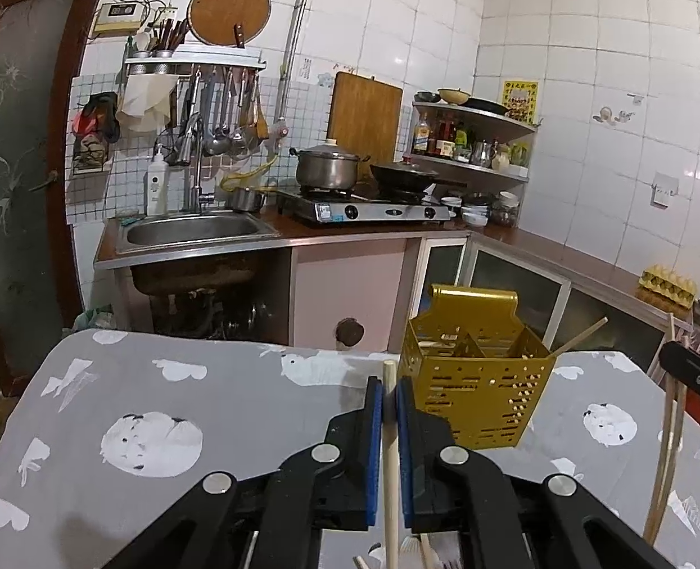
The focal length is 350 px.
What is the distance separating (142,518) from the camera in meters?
0.214

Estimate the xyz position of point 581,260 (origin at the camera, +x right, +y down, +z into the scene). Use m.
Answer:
(1.125, -0.135, 1.428)

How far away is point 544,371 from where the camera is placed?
12.32 inches

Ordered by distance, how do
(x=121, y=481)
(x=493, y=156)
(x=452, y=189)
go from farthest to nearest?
(x=452, y=189)
(x=493, y=156)
(x=121, y=481)

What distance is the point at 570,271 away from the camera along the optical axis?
1.196 m

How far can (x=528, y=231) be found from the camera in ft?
6.209

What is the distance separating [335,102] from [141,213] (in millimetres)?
1028

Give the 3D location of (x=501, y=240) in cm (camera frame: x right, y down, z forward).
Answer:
(68.7, -20.9, 148.0)

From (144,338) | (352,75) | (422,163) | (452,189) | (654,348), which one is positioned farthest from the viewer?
(452,189)

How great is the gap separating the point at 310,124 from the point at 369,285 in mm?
827

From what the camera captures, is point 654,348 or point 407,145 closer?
point 654,348

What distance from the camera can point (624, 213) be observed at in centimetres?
138.1

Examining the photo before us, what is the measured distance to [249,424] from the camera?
35.4 cm

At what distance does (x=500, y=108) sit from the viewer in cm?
168.1

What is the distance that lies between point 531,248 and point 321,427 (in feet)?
4.615

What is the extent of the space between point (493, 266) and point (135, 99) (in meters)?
1.661

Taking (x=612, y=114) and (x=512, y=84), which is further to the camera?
(x=512, y=84)

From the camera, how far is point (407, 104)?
180.5 cm

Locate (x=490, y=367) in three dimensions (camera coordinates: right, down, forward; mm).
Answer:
(132, 79, 305)

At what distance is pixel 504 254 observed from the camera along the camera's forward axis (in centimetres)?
145.3

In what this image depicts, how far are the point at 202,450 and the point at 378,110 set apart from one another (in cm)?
179.2

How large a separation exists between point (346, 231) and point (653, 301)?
1234mm

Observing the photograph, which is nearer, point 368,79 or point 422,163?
point 368,79
